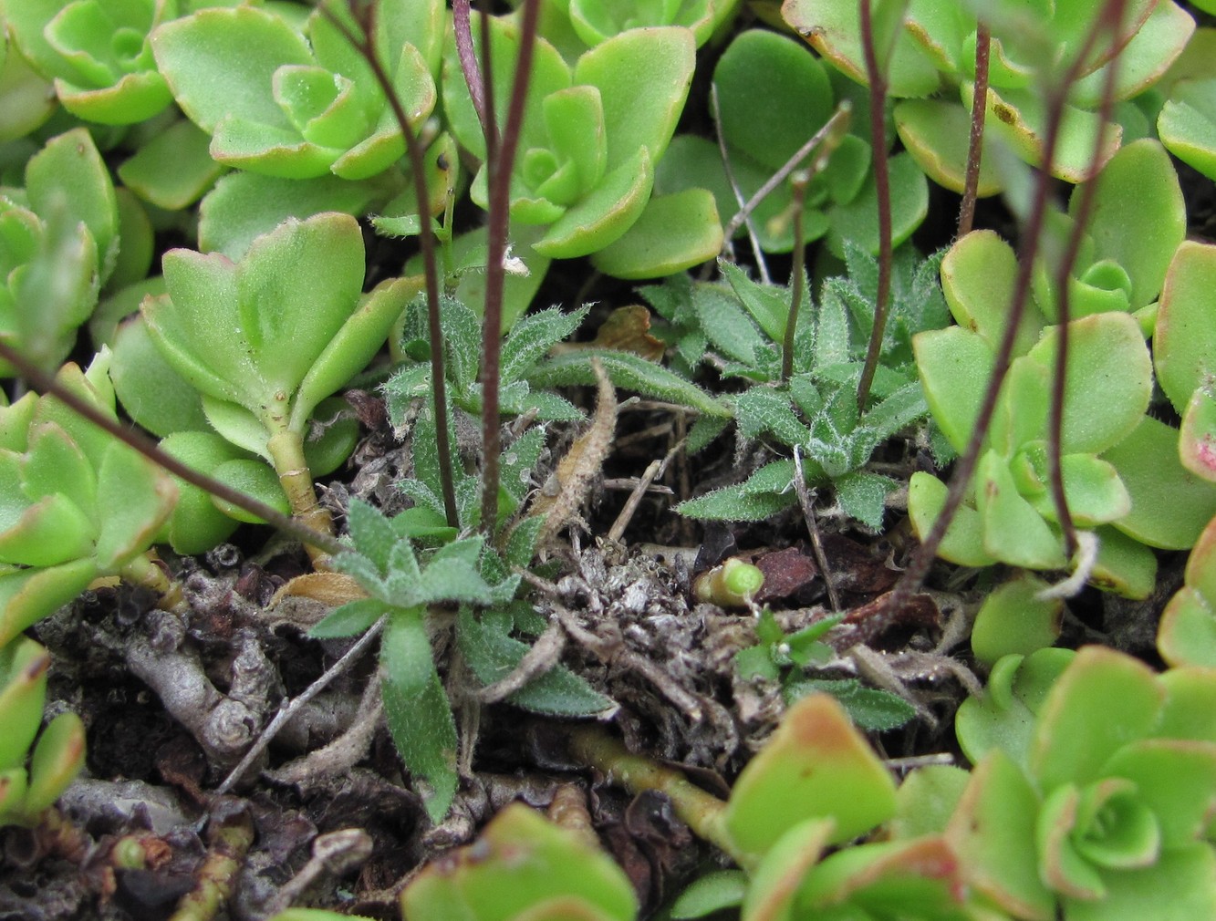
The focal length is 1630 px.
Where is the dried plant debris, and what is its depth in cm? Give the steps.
Pixel: (576, 465)
Endpoints: (543, 545), (610, 380)
Apparent span = sqrt((610 - 543)^2 + (545 - 380)^2) = 178 px
Physical span: about 1.8 cm
Distance = focal length * physical span / apparent span = 1630 * 1.8 / 178 = 16.5 cm
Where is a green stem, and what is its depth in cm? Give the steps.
Pixel: (795, 278)
Endpoints: (785, 383), (805, 171)
Apparent span = sqrt((805 - 785)^2 + (383 - 171)^2) = 213 px
Physical span: about 2.2 cm
Distance = focal length * physical span / apparent span = 1630 * 2.2 / 213 = 16.8 cm
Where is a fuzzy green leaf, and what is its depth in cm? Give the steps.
Pixel: (420, 709)
Endpoints: (398, 613), (439, 819)
Apparent span = sqrt((439 - 398)^2 + (819 - 613)^2) = 210 px
Physical span: about 2.0 cm
Distance = focal length * physical span / apparent span = 1630 * 2.0 / 210 = 15.5 cm
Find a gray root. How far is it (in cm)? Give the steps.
Pixel: (191, 693)
Endpoints: (139, 633), (242, 751)
Apparent span = sqrt((242 - 139)^2 + (751 - 633)^2) = 157 px
Physical span: about 1.5 cm
Distance = focal length * physical span / apparent span = 1630 * 1.5 / 157 = 15.6 cm
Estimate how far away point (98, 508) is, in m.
0.157
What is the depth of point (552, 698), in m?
0.152
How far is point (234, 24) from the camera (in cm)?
18.4
